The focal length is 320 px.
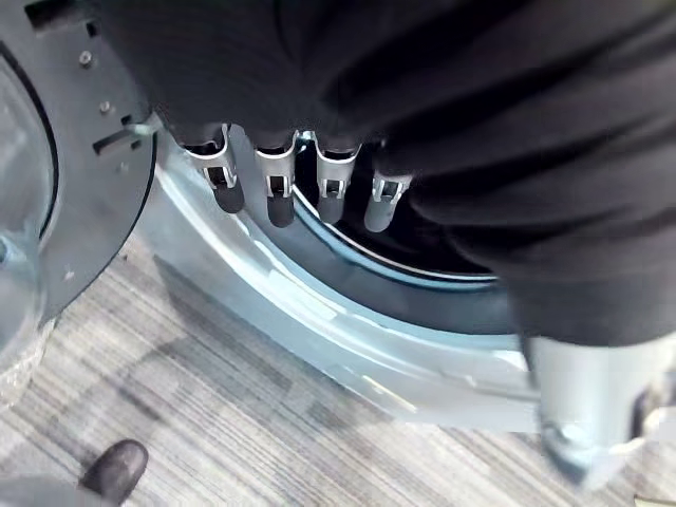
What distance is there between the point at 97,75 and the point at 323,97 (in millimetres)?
194

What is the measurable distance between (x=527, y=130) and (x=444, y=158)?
0.047 feet

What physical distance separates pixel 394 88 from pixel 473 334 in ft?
0.83

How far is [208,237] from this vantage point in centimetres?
32.9

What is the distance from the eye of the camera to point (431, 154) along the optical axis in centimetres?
6.1

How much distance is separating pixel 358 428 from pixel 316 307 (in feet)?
1.13

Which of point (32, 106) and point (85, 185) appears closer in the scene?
point (32, 106)

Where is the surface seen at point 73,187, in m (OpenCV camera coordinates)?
(-0.184, -0.051, 0.215)

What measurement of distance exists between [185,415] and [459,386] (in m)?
0.43

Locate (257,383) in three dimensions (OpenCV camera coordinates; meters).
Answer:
(-0.155, 0.208, 0.552)

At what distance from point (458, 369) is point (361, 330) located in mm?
100

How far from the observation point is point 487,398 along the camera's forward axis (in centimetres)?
32.0

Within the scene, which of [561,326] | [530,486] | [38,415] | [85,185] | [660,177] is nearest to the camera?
[660,177]

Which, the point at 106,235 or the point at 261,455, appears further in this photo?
the point at 261,455

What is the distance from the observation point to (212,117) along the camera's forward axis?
0.261 feet

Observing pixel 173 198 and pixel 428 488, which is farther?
pixel 428 488

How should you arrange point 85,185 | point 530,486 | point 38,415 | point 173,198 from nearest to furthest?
1. point 85,185
2. point 173,198
3. point 38,415
4. point 530,486

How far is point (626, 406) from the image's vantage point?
0.225 feet

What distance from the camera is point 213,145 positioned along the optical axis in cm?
11.6

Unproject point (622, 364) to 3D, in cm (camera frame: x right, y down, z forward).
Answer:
(5.7, 2.1, 6.6)

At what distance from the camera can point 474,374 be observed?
0.984 ft

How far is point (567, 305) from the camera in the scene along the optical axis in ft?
0.21

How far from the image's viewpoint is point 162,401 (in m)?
0.51
